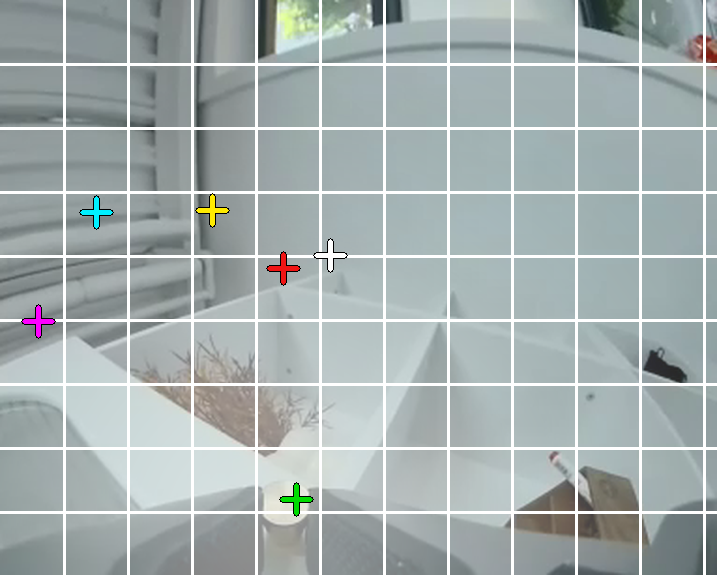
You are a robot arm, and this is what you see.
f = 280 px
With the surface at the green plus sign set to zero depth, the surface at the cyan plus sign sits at 81.3 cm.
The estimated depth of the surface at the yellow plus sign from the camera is 122.8 cm.
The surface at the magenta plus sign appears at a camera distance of 50.0 cm.
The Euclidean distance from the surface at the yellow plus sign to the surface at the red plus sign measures 49.5 cm.
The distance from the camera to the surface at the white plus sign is 103.5 cm.
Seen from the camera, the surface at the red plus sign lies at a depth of 111.9 cm.
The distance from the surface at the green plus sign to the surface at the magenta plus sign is 99.9 cm.
